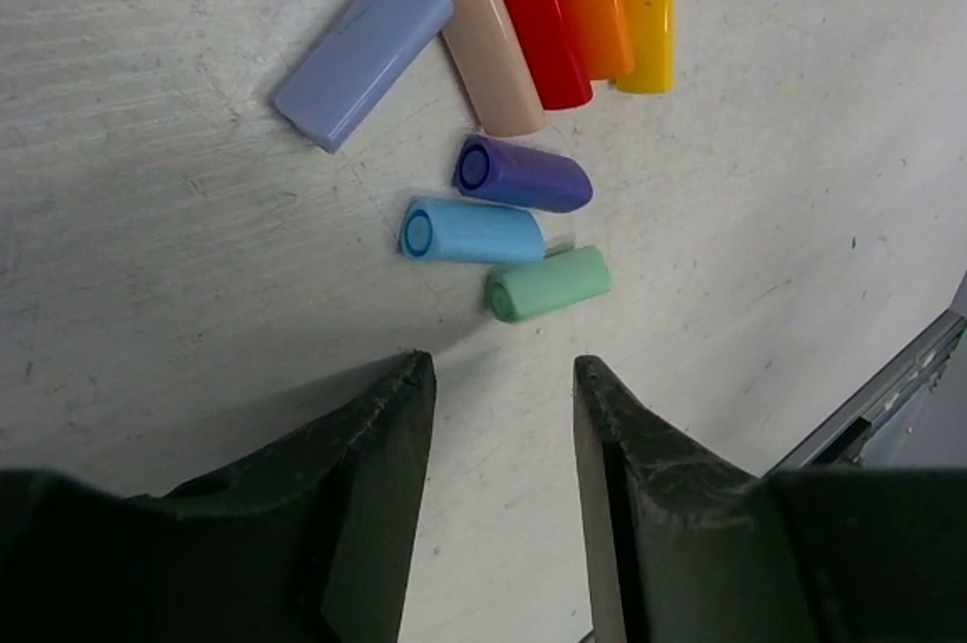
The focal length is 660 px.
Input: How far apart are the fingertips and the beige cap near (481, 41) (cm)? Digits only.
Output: 7.0
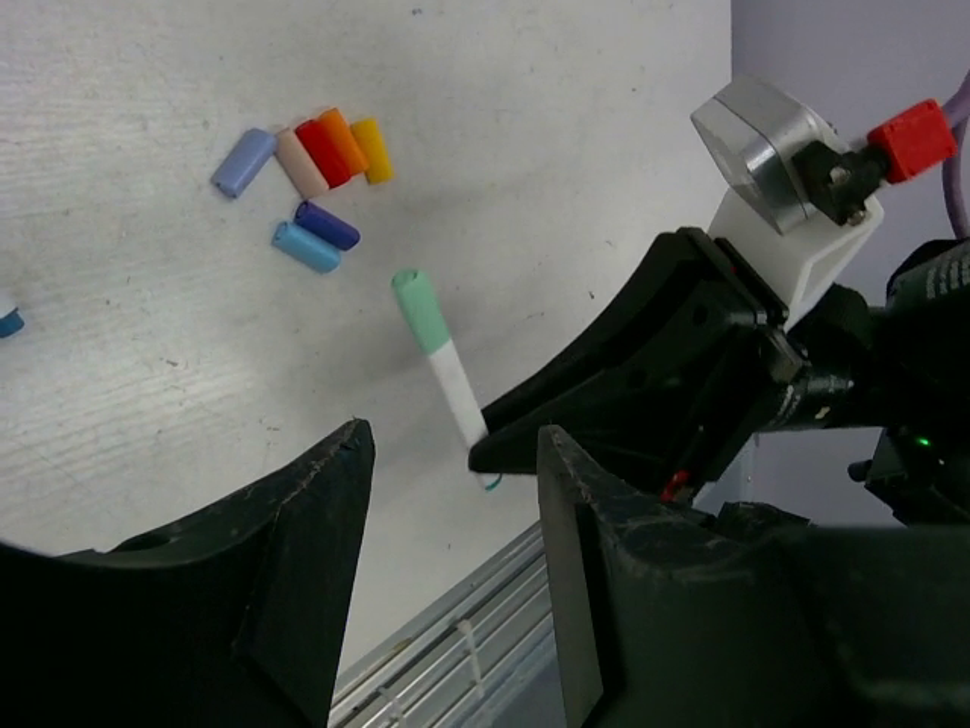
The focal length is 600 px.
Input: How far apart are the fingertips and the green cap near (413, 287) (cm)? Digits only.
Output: 6.2
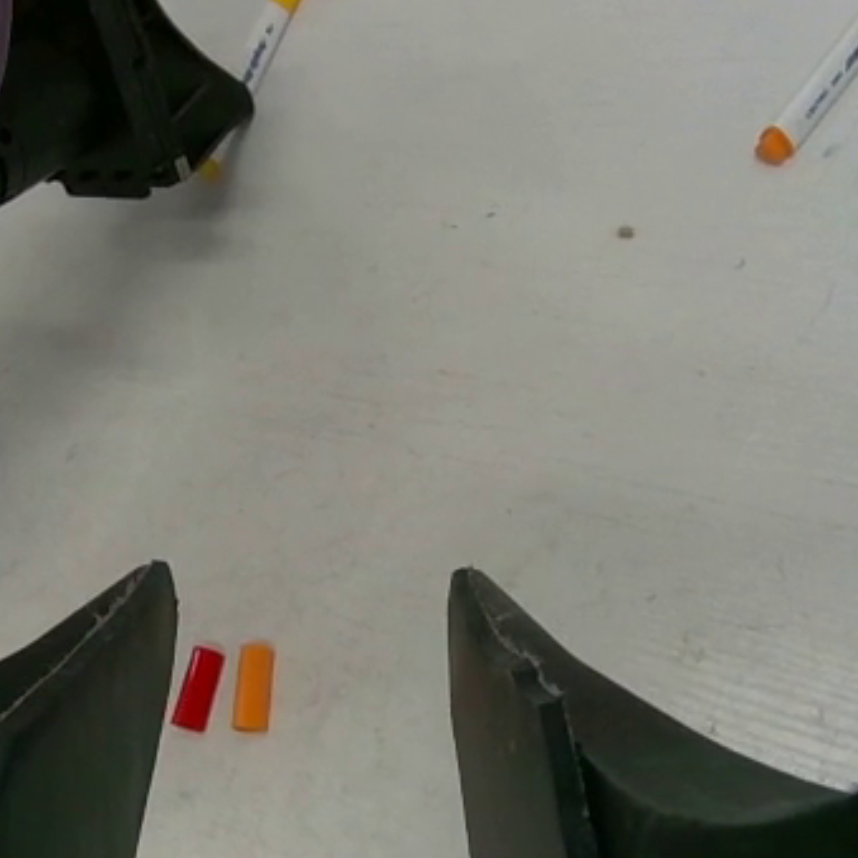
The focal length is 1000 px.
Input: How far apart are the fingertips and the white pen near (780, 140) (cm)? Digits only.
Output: 28.9
